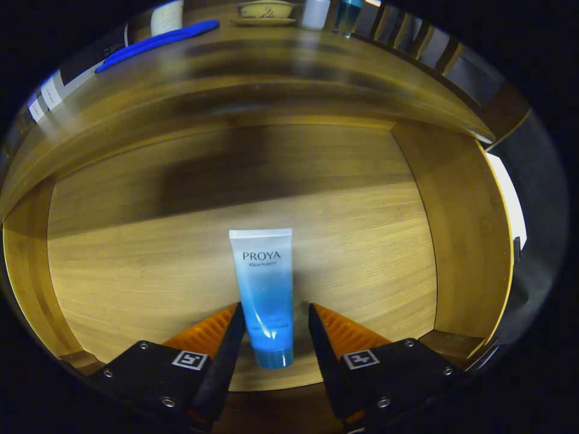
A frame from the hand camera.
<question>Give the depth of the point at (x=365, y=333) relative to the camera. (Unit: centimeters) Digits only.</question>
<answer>9.2</answer>
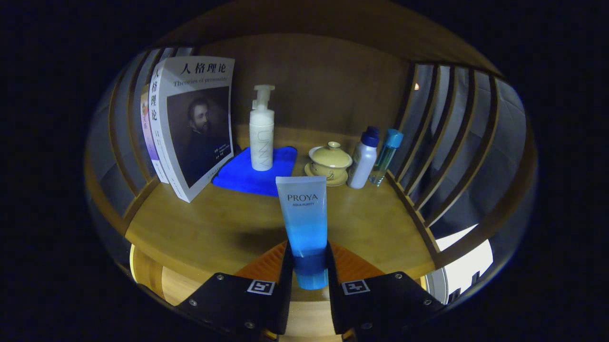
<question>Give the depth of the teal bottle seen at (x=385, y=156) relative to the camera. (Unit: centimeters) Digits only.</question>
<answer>28.8</answer>
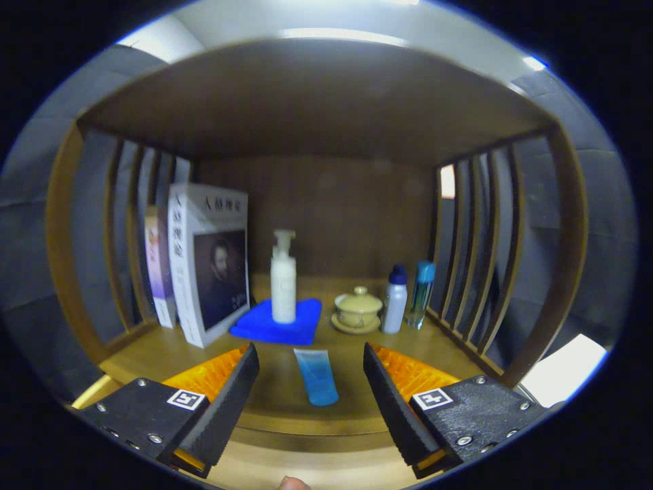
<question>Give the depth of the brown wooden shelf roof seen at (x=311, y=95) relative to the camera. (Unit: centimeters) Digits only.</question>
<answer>18.0</answer>
